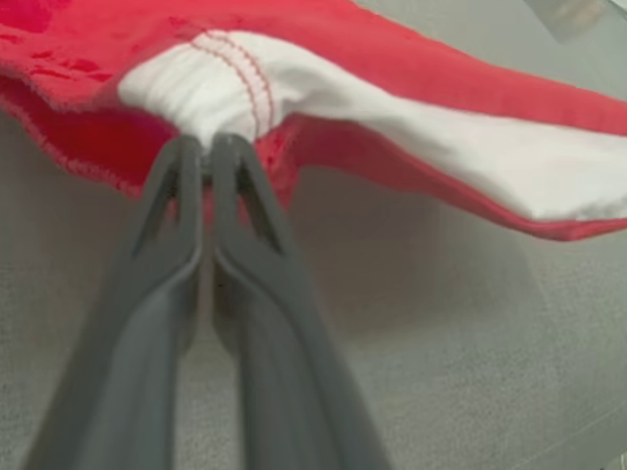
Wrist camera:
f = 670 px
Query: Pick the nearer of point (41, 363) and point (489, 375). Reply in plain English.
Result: I'd say point (41, 363).
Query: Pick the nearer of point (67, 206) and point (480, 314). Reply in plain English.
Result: I'd say point (67, 206).
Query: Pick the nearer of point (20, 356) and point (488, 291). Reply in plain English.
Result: I'd say point (20, 356).
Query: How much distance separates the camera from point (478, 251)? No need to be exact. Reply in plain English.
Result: About 37 centimeters.
